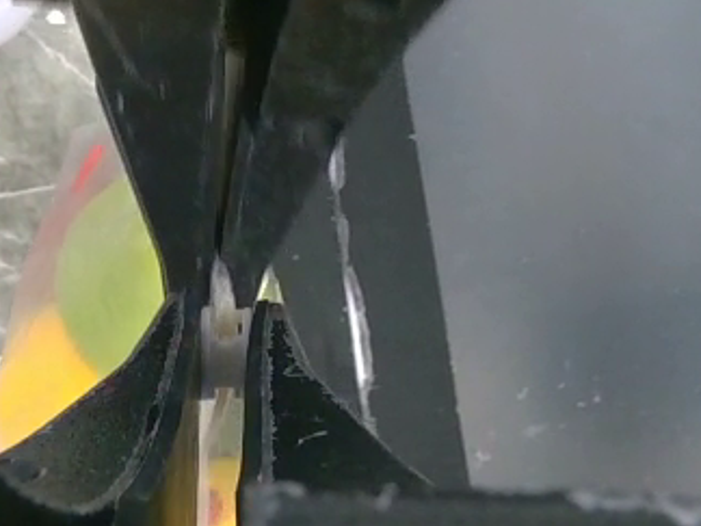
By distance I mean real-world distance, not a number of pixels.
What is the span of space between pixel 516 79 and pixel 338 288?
0.175 m

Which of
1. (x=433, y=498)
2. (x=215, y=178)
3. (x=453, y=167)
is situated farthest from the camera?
(x=453, y=167)

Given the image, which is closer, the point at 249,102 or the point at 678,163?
the point at 249,102

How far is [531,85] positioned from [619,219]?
0.323 feet

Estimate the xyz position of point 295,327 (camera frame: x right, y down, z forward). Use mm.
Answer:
(-30, 34, 449)

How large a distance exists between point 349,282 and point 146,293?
0.756 feet

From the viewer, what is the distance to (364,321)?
46.2cm

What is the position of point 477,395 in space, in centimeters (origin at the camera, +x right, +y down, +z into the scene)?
(6.9, 7.2, 48.2)

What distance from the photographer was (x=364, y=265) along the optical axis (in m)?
0.466

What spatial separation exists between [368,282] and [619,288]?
164 mm

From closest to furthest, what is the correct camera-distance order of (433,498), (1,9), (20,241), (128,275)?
1. (433,498)
2. (128,275)
3. (1,9)
4. (20,241)

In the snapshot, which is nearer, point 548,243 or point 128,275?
point 128,275

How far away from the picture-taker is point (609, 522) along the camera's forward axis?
3.4 centimetres

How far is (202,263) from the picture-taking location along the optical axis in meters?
0.156

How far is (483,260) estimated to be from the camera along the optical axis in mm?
495

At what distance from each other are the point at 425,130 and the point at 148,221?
0.358 metres

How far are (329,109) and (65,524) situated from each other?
0.099m

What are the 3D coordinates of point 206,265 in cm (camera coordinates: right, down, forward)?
(-2.7, 0.0, 15.7)

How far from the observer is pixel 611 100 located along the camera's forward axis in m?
0.544

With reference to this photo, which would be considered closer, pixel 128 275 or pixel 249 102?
pixel 249 102

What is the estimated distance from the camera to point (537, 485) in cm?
49.0

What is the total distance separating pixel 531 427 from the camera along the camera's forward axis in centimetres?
49.3

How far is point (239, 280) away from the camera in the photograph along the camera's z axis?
0.161m
